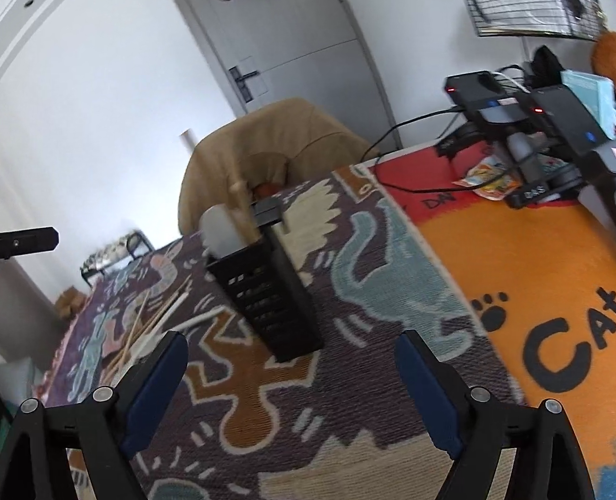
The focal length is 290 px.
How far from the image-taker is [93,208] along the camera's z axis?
5.576 ft

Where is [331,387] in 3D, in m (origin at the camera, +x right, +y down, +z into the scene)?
(0.020, 0.108, 0.212)

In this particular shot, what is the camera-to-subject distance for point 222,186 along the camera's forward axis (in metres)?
0.73

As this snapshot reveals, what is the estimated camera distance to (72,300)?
2.03 m

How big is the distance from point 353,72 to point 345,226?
4.879 ft

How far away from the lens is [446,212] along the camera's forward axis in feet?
1.09

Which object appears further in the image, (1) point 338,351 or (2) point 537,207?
(2) point 537,207

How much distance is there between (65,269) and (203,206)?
7.465 ft

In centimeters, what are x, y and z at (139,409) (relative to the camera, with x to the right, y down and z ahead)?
(-4.7, 4.5, 6.3)

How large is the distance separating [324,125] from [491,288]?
50.8cm

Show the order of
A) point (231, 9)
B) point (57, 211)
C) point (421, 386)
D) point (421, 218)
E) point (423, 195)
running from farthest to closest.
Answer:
point (57, 211), point (231, 9), point (423, 195), point (421, 218), point (421, 386)

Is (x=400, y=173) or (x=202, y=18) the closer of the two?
(x=400, y=173)

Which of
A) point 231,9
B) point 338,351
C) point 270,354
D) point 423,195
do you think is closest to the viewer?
point 338,351

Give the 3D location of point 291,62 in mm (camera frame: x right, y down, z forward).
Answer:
(-76, -1056, 1393)

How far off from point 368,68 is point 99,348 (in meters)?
1.78

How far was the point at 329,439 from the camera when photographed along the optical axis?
0.17 metres

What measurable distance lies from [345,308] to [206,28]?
1705 millimetres

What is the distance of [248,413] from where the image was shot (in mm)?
216

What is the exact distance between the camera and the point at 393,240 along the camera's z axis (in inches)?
12.52

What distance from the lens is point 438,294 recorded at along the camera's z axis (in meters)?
0.23

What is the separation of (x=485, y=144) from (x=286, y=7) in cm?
145.0

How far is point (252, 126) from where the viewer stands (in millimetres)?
687

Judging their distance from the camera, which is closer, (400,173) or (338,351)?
(338,351)
